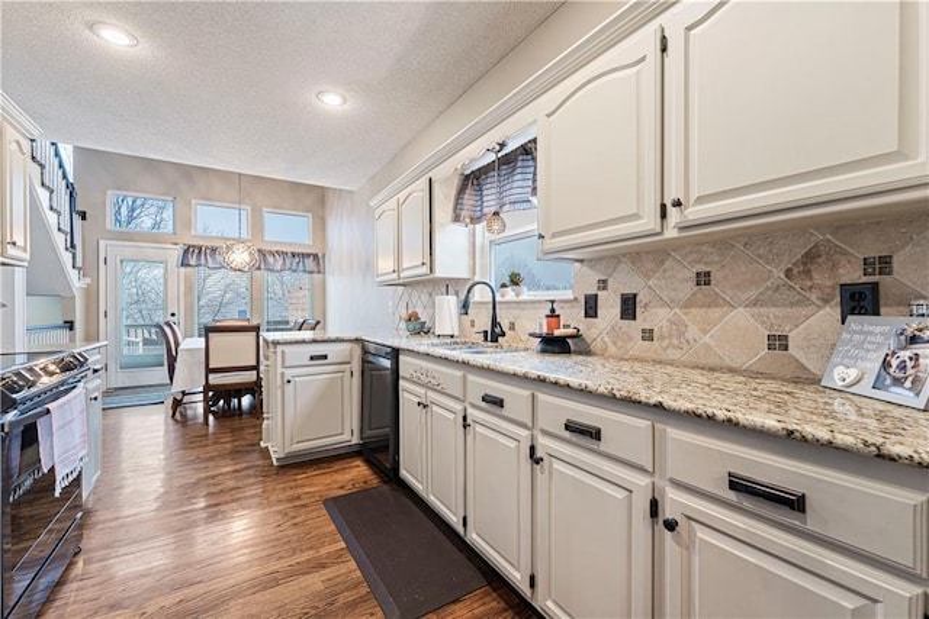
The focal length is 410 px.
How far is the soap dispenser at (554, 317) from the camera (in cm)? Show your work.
Edges: (553, 300), (553, 334)
Actual size: about 17.1 cm
Apparent size = 334 - 300 = 34 px
Depth = focal length * actual size / apparent size = 410 * 17.1 / 34 = 206.2 cm
